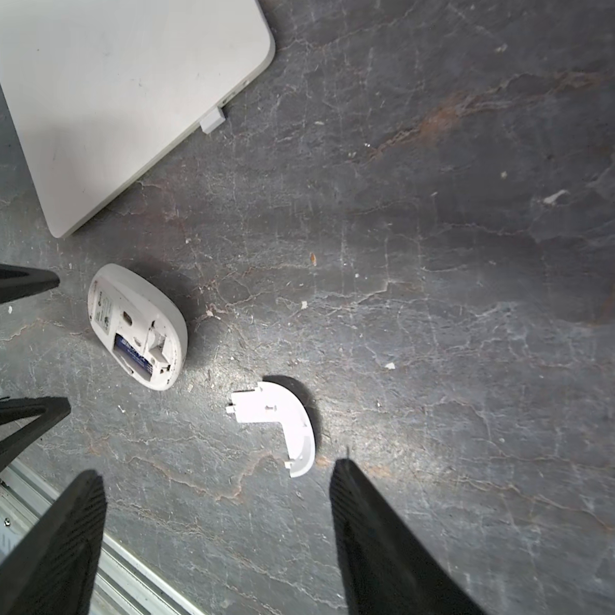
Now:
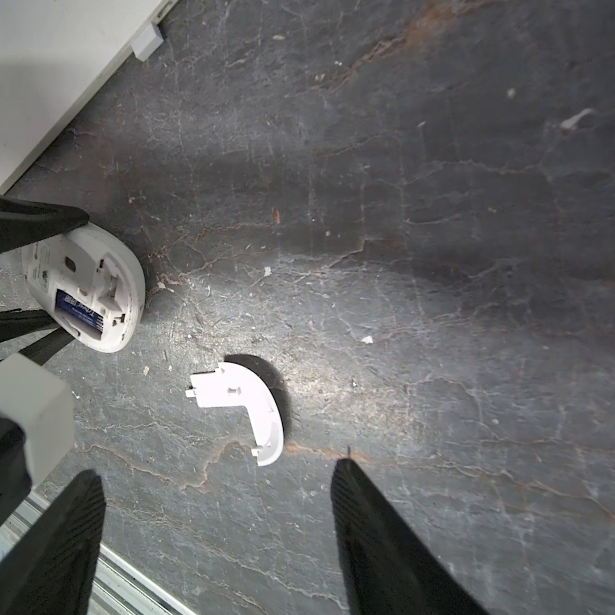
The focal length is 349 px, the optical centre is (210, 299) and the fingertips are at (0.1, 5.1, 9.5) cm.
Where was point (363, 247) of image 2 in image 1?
[386, 288]
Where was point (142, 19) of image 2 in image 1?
[210, 105]
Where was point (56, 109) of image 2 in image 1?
[131, 165]
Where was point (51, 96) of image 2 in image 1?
[129, 153]
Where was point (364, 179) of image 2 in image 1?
[388, 234]
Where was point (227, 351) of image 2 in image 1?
[266, 372]
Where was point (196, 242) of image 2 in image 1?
[243, 278]
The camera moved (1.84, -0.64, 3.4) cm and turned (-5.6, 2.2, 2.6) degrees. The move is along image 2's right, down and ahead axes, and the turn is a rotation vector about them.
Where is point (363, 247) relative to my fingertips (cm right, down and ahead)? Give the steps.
Match in image 1: (386, 288)
Lens distortion: small
Without the rotation = (386, 288) rotated by (5.6, -2.2, -2.6) degrees = (370, 247)
Parallax in x = 370 - 363 = 7 px, too small to triangulate
Depth by eye: about 14.7 cm
Right of the camera = (x - centre x) * depth / focal length = (363 - 210) * 14.7 / 349 = 6.4 cm
Down from the camera = (y - centre y) * depth / focal length = (247 - 299) * 14.7 / 349 = -2.2 cm
From the fingertips = (right, down, depth) - fingertips = (6.4, -2.2, 14.7) - (0.1, 5.1, 9.5) = (6.3, -7.3, 5.2) cm
Is that point where the fingertips would close? no
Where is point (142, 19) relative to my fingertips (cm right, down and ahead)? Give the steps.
Match in image 1: (210, 105)
Lens distortion: small
Without the rotation = (210, 105) rotated by (5.6, -2.2, -2.6) degrees = (186, 58)
Parallax in x = 186 - 142 = 44 px
Pixels from centre = 186 - 210 = -24 px
Depth = (focal length * move right - pixels from centre * move ahead) / parallax = (349 * 1.84 - (-24) * 3.4) / 44 = (642.16 - (-81.6)) / 44 = 723.76 / 44 = 16.4 cm
Right of the camera: about -3.2 cm
Down from the camera: about -12.3 cm
From the fingertips = (right, down, depth) - fingertips = (-3.2, -12.3, 16.4) - (0.1, 5.1, 9.5) = (-3.3, -17.4, 6.9) cm
Is that point where the fingertips would close? no
